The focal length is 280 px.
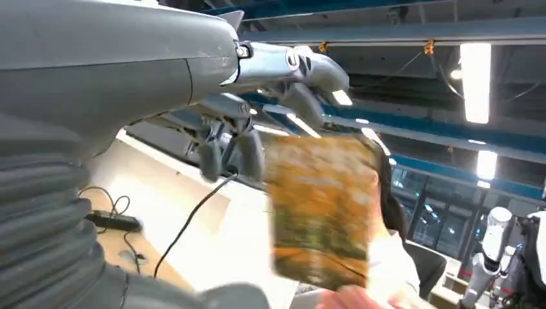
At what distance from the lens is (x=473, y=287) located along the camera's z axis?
5.581ft

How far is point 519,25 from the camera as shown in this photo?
1768 mm

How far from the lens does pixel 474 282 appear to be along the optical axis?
5.600 ft
